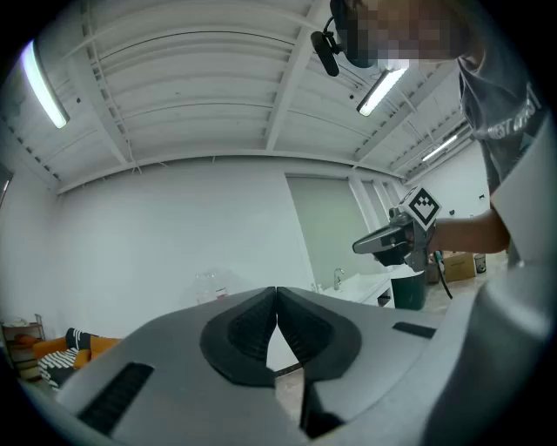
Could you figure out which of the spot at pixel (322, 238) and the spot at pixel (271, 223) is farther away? the spot at pixel (322, 238)
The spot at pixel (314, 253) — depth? approx. 1.59m
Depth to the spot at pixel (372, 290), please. approx. 0.97m
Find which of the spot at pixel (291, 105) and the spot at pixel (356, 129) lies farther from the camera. the spot at pixel (356, 129)
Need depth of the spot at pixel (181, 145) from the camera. approx. 1.21m
